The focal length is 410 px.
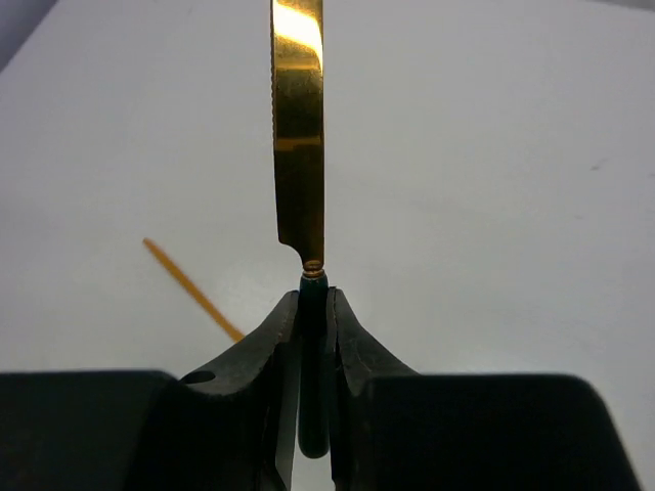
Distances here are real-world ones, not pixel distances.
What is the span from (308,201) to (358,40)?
0.335 meters

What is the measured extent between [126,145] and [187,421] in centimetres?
40.7

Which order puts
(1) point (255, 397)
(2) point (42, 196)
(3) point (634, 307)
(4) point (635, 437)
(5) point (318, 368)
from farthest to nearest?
(2) point (42, 196) → (3) point (634, 307) → (4) point (635, 437) → (5) point (318, 368) → (1) point (255, 397)

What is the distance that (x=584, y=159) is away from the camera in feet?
1.092

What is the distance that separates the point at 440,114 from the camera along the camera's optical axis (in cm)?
36.0

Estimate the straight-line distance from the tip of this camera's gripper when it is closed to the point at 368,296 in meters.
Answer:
0.175

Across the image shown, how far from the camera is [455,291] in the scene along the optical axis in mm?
313

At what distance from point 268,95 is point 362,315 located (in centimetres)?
22.7

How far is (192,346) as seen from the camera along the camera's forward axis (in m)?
0.323

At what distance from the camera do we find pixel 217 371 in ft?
0.253

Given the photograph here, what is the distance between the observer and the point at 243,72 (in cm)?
39.8

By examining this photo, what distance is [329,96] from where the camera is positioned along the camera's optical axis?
0.378 m

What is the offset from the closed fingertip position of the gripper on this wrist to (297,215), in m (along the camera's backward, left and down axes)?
(0.028, 0.004, -0.029)

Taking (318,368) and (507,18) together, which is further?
(507,18)

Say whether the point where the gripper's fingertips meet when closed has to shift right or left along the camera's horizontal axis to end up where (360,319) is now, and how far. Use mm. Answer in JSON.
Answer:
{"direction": "right", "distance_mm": 29}

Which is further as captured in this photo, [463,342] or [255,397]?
[463,342]

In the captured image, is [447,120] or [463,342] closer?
[463,342]

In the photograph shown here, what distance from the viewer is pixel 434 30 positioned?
1.271 ft

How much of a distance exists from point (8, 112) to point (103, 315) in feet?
0.839

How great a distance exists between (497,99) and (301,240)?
310mm

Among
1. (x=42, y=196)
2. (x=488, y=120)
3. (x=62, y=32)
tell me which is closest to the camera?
(x=488, y=120)

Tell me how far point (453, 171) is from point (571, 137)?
0.342 ft

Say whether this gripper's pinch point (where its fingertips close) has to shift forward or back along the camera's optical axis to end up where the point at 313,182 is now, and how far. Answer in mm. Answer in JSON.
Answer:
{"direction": "back", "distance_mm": 31}

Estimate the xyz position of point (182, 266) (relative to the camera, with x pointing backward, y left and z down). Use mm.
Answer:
(-343, 125, 15)

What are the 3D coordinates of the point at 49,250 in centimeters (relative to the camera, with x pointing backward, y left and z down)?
(-36.3, 25.4, 0.2)

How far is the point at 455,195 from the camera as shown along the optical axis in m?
0.336

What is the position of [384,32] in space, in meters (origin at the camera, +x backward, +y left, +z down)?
(-0.393, -0.054, -0.212)
